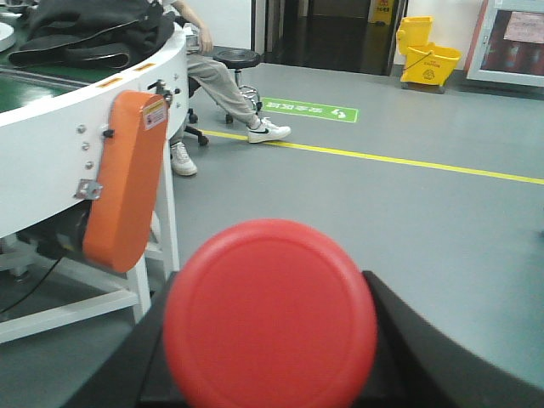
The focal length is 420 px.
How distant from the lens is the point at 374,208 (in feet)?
6.78

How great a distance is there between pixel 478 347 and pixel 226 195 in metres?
1.27

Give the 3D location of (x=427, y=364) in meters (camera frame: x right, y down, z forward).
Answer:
(0.027, 0.030, 0.073)

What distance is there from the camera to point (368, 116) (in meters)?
3.09

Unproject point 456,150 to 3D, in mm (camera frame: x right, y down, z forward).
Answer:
(1159, -257, 2652)

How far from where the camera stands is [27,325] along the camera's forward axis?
3.950 feet

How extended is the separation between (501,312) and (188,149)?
1.81m

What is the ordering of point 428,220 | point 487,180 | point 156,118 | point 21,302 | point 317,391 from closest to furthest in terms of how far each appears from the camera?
point 317,391 < point 156,118 < point 21,302 < point 428,220 < point 487,180

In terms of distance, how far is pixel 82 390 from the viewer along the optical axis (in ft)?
0.23

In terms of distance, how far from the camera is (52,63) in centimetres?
123.2

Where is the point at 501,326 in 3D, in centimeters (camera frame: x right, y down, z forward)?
(79.7, 46.9, 147.2)

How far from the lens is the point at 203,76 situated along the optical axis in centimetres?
241.8

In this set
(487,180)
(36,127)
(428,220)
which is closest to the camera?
(36,127)

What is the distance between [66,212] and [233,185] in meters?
1.21

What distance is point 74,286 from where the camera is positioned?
5.096 ft

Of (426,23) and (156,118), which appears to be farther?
(426,23)

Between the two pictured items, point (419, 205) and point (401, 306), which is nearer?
point (401, 306)

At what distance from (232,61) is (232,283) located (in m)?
2.80

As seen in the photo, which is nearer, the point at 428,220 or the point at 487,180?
the point at 428,220

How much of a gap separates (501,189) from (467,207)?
0.31 metres

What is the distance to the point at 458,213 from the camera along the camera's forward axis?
81.04 inches

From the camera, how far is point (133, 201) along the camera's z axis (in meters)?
1.03

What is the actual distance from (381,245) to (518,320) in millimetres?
562
